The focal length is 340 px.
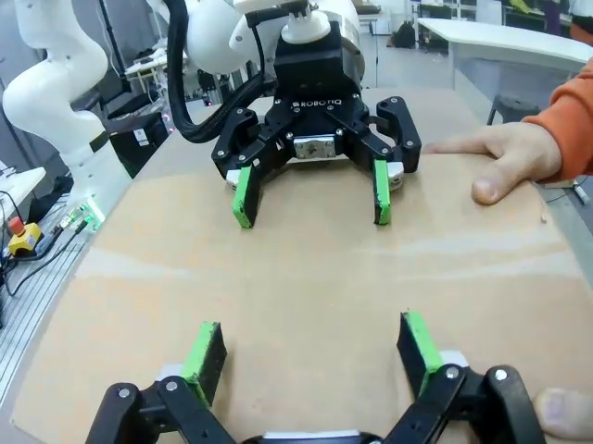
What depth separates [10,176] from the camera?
0.806m

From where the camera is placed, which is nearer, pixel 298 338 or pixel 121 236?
pixel 298 338

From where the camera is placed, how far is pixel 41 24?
1.262 ft

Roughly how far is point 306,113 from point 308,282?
140mm

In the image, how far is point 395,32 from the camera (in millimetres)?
3743

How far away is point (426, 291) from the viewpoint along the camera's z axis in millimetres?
154

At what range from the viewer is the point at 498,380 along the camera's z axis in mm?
82

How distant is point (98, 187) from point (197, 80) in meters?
1.600

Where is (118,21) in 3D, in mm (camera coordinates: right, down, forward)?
(-2179, -2528, 3117)

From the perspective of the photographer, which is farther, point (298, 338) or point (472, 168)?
point (472, 168)

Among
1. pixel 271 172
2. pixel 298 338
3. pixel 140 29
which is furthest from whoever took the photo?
pixel 140 29

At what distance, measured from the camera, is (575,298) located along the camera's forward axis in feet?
0.418

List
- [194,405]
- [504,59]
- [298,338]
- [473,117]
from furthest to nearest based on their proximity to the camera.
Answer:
[504,59] > [473,117] > [298,338] > [194,405]

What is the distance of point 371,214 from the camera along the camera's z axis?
8.63 inches

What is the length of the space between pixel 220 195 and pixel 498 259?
0.198 metres

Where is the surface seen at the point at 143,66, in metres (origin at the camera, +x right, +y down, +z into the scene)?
(-0.951, -1.008, 1.755)

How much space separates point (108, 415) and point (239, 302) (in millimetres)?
96

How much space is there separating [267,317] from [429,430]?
100 millimetres

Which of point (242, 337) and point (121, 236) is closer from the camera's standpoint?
point (242, 337)

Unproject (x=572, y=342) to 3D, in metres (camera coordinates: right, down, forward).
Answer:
(0.128, 0.053, 0.112)

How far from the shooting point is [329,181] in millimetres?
253

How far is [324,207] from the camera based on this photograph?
0.232 m

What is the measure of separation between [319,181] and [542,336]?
0.187 meters
